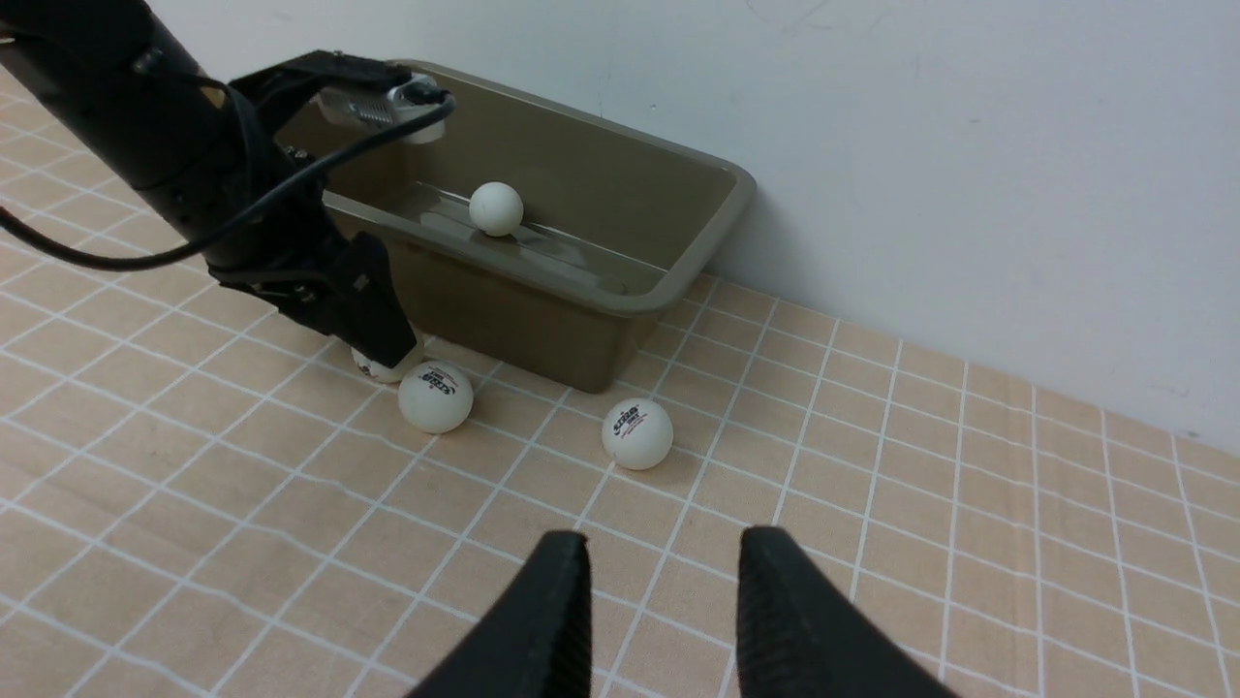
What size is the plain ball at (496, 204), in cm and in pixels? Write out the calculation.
Physical size ≈ 3.9 cm
Edge pixels: (496, 182), (496, 236)
Size in pixels = 236 - 182 = 54 px
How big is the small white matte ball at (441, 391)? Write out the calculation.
Physical size ≈ 3.9 cm
Edge pixels: (410, 423), (461, 371)
Size in pixels = sqrt((461 - 410)^2 + (423 - 371)^2) = 73 px
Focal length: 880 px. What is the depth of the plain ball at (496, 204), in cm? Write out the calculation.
Depth = focal length * physical size / size in pixels = 880 * 3.9 / 54 = 63.6 cm
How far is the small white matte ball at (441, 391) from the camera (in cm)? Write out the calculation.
Depth = focal length * physical size / size in pixels = 880 * 3.9 / 73 = 47.0 cm
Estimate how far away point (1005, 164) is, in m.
0.57
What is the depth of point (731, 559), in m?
0.46
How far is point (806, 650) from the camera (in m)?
0.08
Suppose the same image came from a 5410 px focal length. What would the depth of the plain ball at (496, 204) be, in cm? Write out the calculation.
Depth = focal length * physical size / size in pixels = 5410 * 3.9 / 54 = 390.7 cm
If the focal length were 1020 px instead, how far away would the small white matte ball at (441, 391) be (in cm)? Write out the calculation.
Depth = focal length * physical size / size in pixels = 1020 * 3.9 / 73 = 54.5 cm
